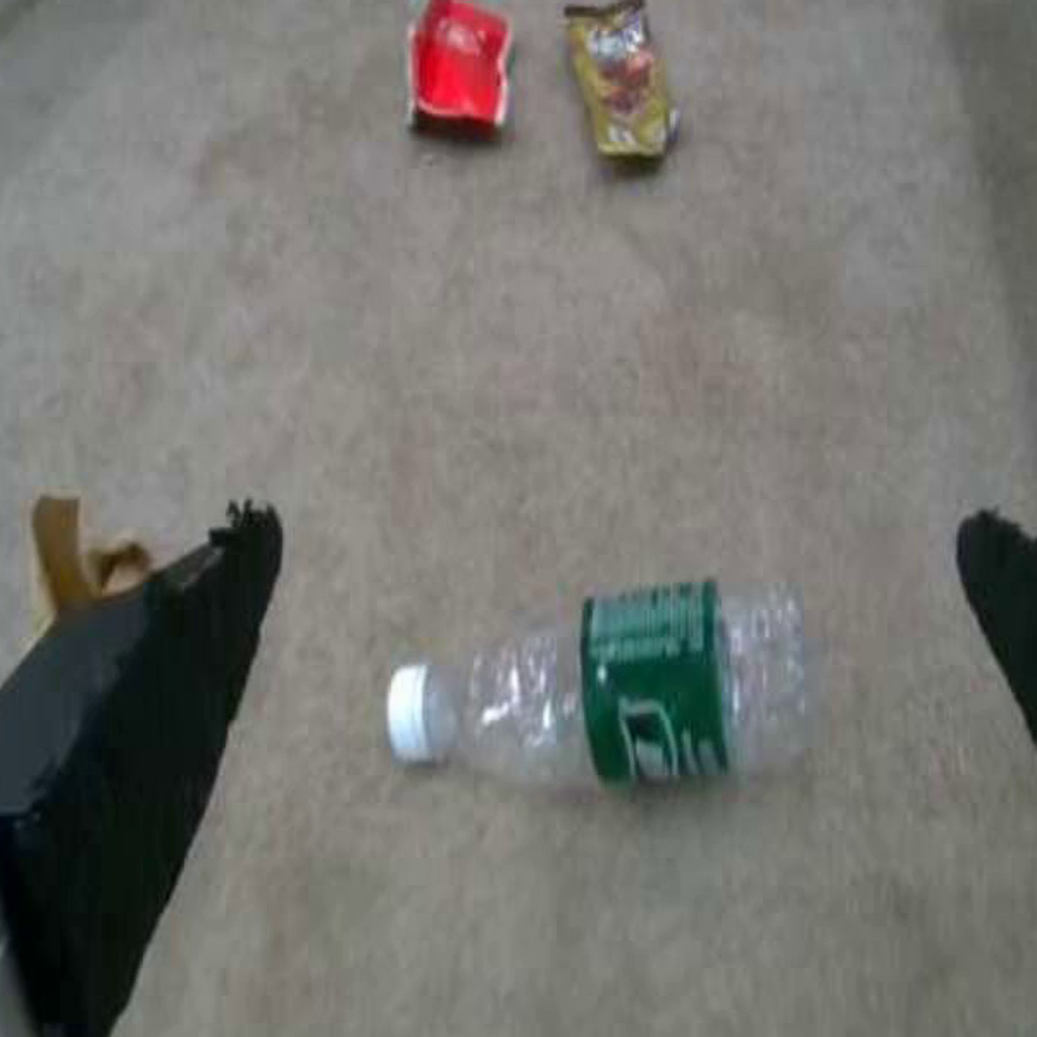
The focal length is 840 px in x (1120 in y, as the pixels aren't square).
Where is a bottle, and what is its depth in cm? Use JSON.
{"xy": [679, 681], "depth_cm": 31.6}
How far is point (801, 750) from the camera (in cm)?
35.8
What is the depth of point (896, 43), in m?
0.704
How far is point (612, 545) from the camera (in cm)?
44.0
